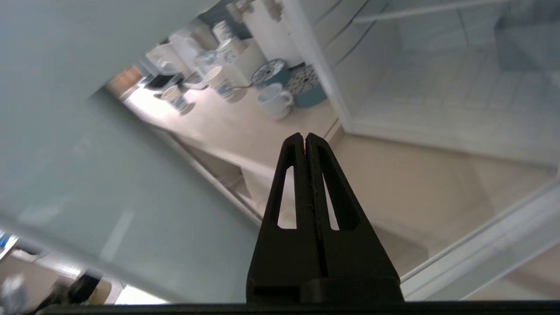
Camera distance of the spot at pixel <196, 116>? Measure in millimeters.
1069
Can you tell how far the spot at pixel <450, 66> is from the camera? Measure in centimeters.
50.9
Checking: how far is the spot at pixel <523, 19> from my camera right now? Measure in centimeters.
38.8
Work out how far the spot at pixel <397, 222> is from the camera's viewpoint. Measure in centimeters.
43.7
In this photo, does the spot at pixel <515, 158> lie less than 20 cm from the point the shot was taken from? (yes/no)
No
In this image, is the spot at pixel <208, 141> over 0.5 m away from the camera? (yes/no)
Yes
